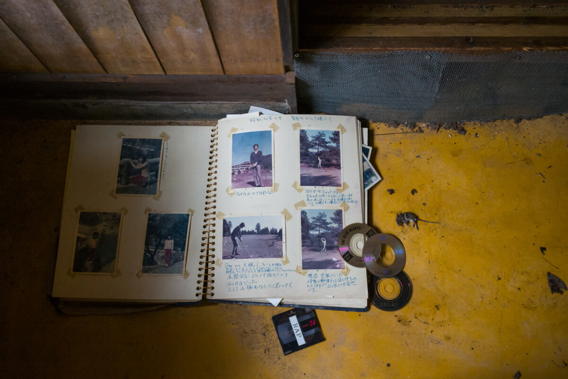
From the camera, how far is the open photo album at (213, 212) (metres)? That's 0.686 m.
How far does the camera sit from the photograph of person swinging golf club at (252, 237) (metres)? I'd say 0.672 m.
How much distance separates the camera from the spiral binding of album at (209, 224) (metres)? I'd say 0.684 m.
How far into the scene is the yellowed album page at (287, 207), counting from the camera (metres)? Roughly 0.681 m.
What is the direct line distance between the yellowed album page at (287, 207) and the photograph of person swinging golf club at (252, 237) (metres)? It's about 0.078 m.
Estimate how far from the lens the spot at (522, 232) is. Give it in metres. Its depth is about 0.693 m.
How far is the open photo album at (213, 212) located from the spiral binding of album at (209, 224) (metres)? About 0.021 m apart.
